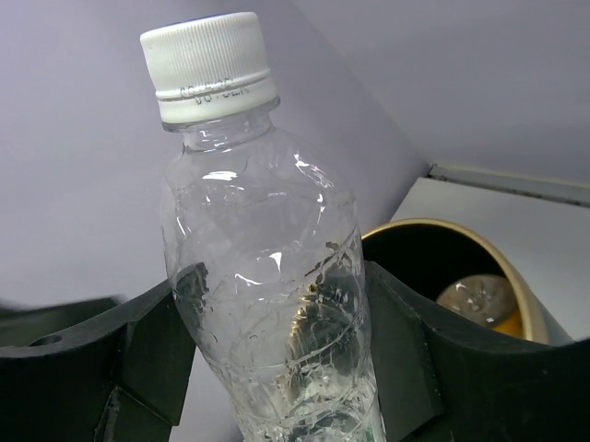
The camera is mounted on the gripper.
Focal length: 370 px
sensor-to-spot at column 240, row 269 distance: 100 millimeters
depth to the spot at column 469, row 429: 63 millimeters
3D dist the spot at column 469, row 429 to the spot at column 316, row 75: 603 millimeters
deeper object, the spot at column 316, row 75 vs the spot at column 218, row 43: The spot at column 316, row 75
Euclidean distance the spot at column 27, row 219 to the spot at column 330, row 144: 468 millimeters
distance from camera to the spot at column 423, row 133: 666 millimeters
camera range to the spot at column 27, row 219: 474 millimeters
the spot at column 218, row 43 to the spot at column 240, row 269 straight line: 58 millimeters
